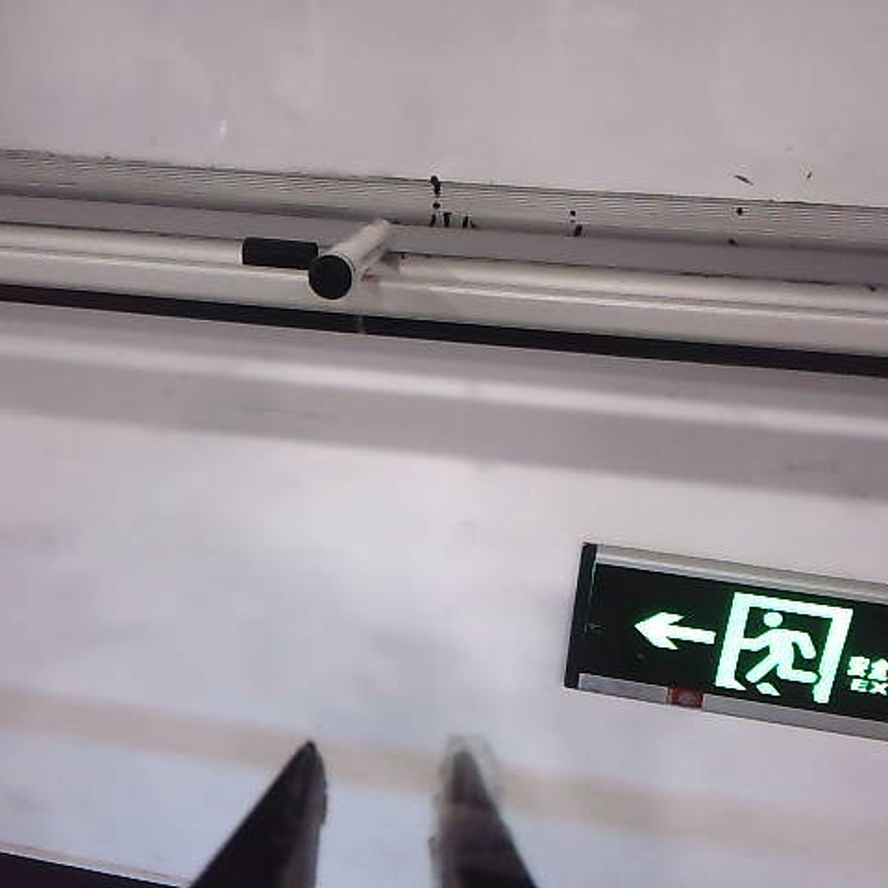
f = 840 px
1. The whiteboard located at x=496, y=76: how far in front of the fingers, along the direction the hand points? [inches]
12.9in
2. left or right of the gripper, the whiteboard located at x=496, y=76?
right
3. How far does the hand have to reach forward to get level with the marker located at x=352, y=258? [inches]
8.4in
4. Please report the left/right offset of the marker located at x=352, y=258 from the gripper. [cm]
3.0cm to the left
